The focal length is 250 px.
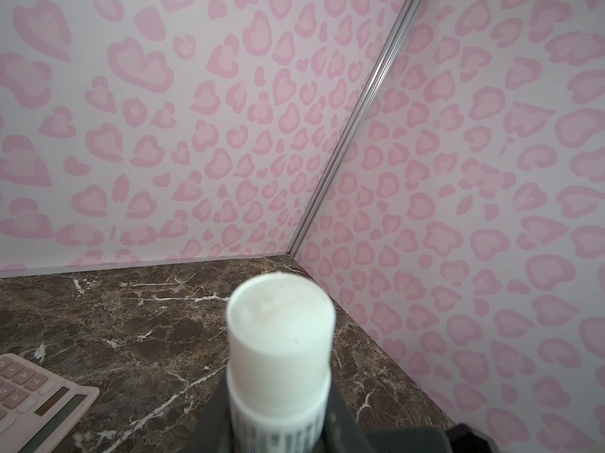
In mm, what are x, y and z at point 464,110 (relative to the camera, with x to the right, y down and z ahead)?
(401, -274, 686)

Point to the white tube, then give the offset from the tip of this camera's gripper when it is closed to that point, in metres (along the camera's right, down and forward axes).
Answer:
(281, 333), offset (0.007, -0.031, -0.043)

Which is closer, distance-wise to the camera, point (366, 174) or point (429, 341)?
point (429, 341)

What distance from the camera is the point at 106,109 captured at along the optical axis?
39.2 centimetres

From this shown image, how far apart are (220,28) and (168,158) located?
252mm

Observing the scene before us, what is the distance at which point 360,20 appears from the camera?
68.1cm

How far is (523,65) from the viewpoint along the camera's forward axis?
625mm

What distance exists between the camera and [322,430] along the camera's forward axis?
0.213 feet

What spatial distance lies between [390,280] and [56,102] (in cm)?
82.6

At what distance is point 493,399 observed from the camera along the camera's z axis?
635mm

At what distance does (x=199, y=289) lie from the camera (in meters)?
0.560

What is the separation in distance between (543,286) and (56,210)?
971 mm

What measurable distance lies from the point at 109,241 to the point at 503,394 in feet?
3.025

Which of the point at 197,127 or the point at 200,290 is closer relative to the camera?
the point at 197,127

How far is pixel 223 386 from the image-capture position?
64 millimetres

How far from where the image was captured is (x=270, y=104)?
0.613 meters

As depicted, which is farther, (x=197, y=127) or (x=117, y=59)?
(x=197, y=127)

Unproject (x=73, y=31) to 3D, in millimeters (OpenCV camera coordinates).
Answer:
(-327, -260, 327)
